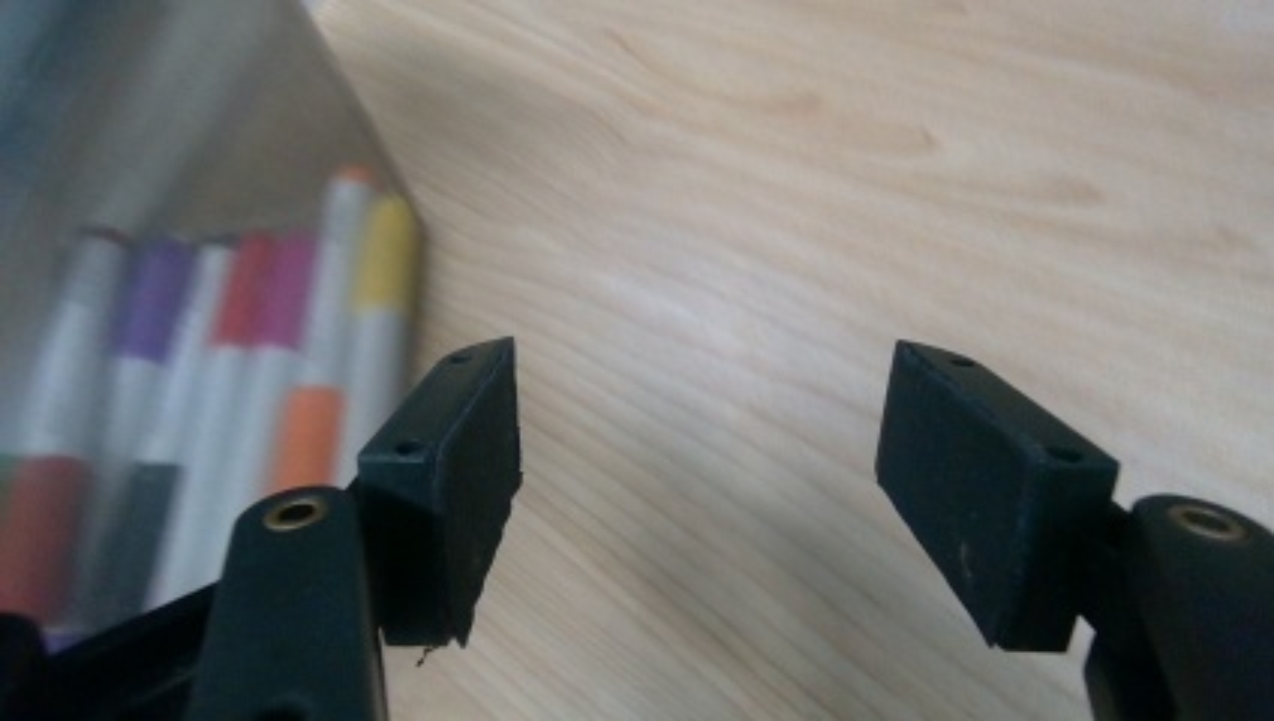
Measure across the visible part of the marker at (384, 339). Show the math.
Real size ~ 1.7 cm
Edges: (351, 336), (408, 342)
Size in the image = sqrt((408 - 351)**2 + (342 - 336)**2) = 57 px
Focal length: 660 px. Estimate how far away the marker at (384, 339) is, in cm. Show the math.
Depth = focal length * real size / size in the image = 660 * 1.7 / 57 = 19.7 cm
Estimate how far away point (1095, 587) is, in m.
0.069
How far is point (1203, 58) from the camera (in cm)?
20.6
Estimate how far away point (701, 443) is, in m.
0.183
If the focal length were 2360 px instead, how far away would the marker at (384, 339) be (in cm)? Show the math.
Depth = focal length * real size / size in the image = 2360 * 1.7 / 57 = 70.4 cm
